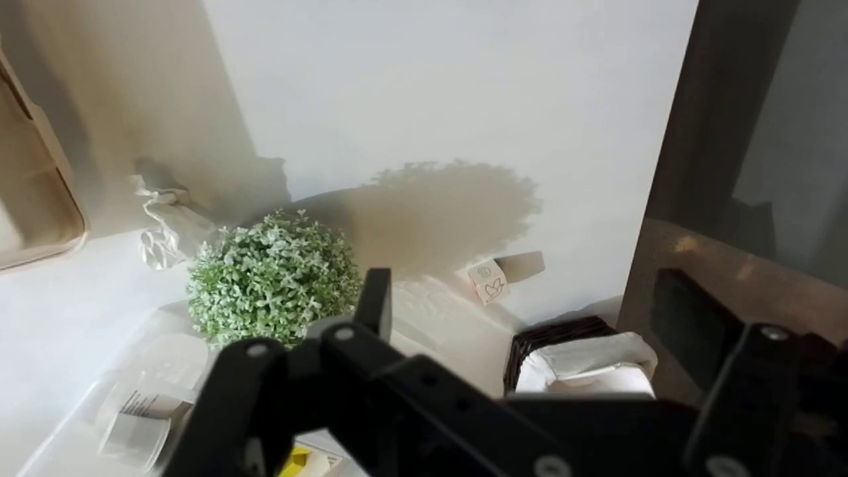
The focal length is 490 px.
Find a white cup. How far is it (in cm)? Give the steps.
Location: (136, 434)
Endpoints: (108, 427), (162, 447)
Apparent size = √((162 − 108)² + (447 − 427)²) = 58 px
True size ≈ 4.9 cm
Depth = focal length × true size ÷ apparent size = 490 × 4.9 ÷ 58 = 41.4 cm
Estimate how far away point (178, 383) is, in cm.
46.3
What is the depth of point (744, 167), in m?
1.086
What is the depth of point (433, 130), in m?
0.422
